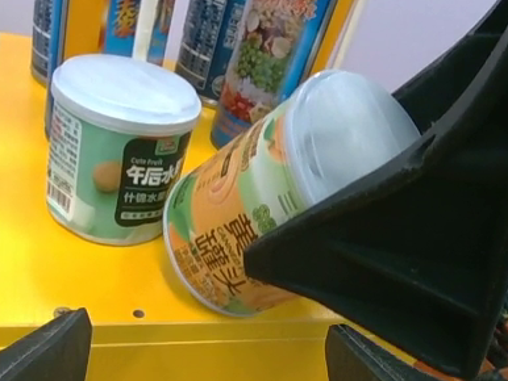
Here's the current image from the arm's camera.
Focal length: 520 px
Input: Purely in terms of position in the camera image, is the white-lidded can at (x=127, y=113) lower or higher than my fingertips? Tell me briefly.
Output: The white-lidded can at (x=127, y=113) is higher in the camera image.
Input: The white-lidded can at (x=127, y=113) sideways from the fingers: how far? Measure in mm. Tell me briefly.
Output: It's 36 millimeters left.
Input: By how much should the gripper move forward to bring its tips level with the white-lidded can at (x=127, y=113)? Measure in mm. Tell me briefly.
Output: The white-lidded can at (x=127, y=113) is 102 millimeters ahead.
